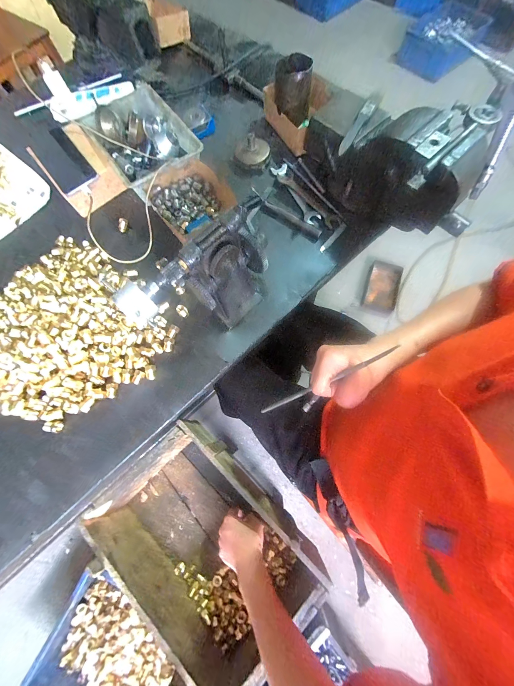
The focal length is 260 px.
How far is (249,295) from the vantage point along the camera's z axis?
0.484 m

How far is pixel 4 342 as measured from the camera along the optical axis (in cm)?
43.8

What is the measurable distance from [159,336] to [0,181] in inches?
21.88

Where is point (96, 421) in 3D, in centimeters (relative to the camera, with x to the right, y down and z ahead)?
(-26.0, 12.7, 42.9)

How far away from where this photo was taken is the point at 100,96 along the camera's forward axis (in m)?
0.644

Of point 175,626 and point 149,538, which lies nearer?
point 175,626

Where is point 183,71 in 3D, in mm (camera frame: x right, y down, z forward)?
(-189, -697, 680)

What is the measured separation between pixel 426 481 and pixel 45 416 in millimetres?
520

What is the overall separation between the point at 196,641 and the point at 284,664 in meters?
0.209

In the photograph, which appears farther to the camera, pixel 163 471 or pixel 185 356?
pixel 163 471

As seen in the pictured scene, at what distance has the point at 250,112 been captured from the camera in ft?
2.144

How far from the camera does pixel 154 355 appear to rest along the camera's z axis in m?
0.456

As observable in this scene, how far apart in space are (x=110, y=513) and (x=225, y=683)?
0.317 m

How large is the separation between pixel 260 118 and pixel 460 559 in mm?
837

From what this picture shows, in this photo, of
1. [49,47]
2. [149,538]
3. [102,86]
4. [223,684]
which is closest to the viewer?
[223,684]

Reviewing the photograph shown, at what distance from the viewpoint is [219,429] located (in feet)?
3.325

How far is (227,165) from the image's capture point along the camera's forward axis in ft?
1.820

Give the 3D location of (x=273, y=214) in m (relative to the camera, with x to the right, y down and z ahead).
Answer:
(0.033, -0.258, 0.532)

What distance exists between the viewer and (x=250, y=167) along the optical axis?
22.33 inches

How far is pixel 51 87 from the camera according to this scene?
24.87 inches

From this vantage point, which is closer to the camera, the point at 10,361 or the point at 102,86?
the point at 10,361

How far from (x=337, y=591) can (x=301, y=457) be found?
645 millimetres

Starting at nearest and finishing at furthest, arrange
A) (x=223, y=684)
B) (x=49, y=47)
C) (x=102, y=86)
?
(x=223, y=684), (x=102, y=86), (x=49, y=47)
